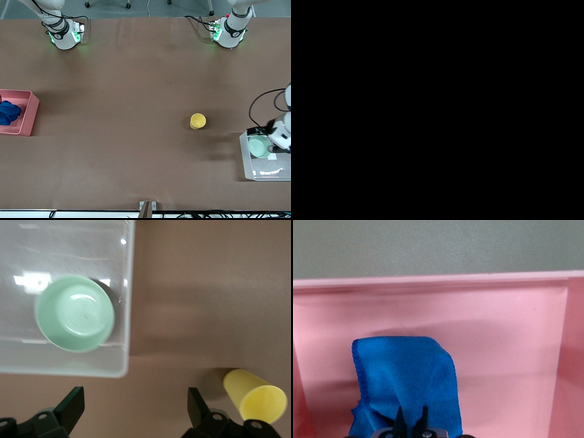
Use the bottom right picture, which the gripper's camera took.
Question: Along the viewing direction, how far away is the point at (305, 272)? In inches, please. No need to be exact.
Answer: Approx. 9 in

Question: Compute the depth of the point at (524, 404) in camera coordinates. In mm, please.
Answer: Approx. 275 mm

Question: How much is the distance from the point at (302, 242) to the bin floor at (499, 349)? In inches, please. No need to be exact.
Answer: Approx. 9 in

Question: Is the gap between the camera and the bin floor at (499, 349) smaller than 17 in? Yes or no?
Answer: Yes

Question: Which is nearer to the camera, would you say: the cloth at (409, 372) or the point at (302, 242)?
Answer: The cloth at (409, 372)

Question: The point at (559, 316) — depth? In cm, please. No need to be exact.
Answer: Approx. 25 cm

